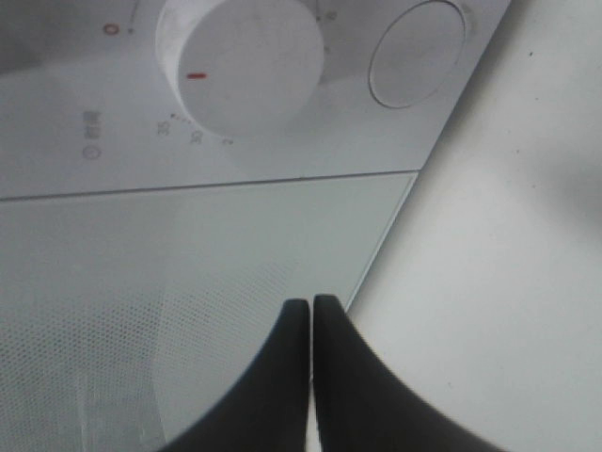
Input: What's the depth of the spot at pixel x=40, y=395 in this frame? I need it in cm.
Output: I'd say 17.7 cm.
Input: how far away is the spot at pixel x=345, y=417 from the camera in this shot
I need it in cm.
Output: Looks like 6.8 cm.
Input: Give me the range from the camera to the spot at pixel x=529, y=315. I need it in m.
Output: That's 0.169 m.
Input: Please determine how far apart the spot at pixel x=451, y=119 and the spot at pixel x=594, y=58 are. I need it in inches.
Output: Approximately 2.3 in.
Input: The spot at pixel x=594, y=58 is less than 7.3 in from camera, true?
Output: Yes
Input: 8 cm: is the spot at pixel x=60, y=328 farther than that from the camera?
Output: Yes
